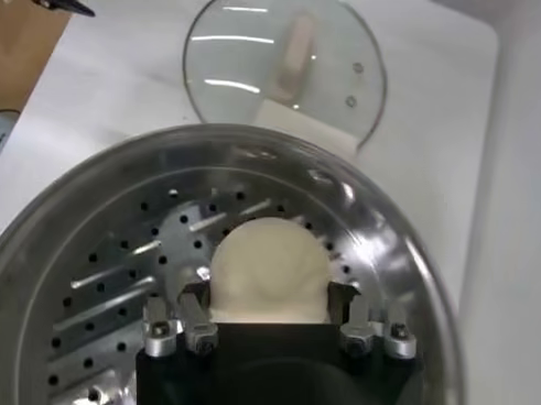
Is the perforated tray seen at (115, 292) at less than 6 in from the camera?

no

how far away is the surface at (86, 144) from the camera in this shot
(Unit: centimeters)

43.4

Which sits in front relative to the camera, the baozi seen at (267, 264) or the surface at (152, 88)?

baozi seen at (267, 264)

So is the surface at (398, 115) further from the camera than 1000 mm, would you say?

no

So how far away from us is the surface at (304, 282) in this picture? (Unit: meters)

0.229

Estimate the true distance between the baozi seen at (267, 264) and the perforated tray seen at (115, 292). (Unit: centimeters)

12.4

